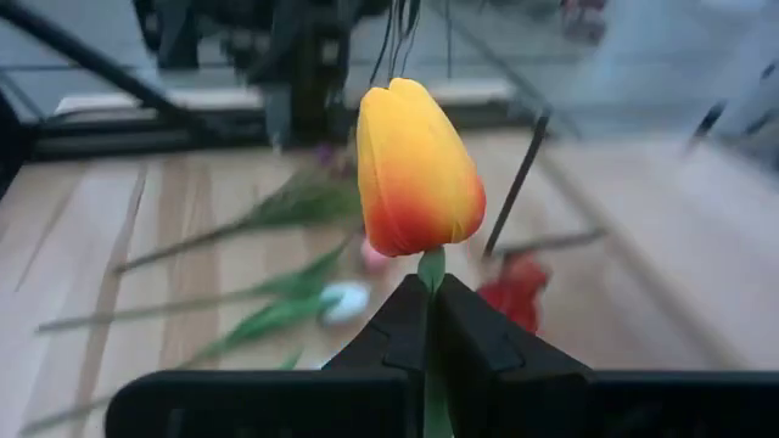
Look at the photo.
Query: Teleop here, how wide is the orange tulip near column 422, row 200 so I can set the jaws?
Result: 2.8 cm
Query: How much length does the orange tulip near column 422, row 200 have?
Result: 4.8 cm
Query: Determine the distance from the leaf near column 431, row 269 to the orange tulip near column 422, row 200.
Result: 1.9 cm
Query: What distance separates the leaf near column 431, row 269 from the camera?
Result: 10.2 cm
